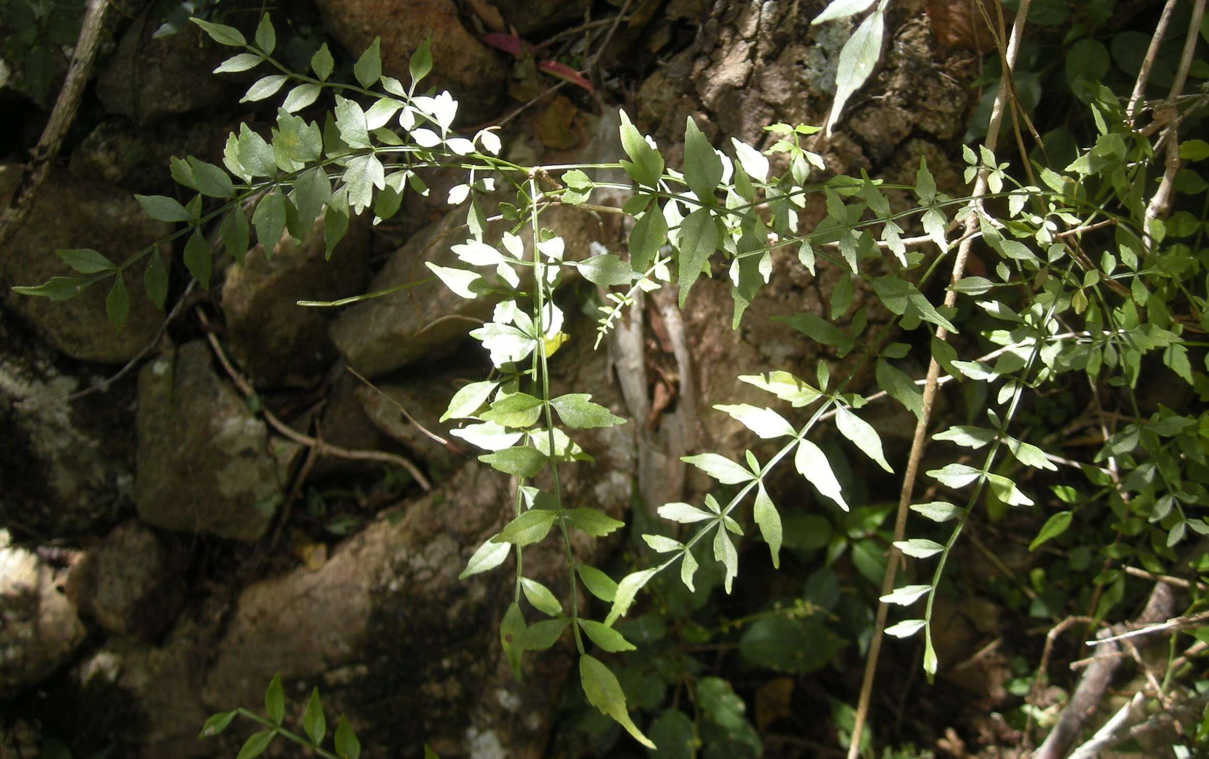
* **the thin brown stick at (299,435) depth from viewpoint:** 54.8cm
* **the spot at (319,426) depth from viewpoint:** 55.2cm
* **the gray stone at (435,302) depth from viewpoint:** 50.2cm
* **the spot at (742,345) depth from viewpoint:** 47.4cm
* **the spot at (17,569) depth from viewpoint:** 54.2cm
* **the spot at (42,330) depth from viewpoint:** 52.8cm
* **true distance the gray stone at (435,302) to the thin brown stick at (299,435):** 12.7cm
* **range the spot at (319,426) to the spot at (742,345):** 26.0cm
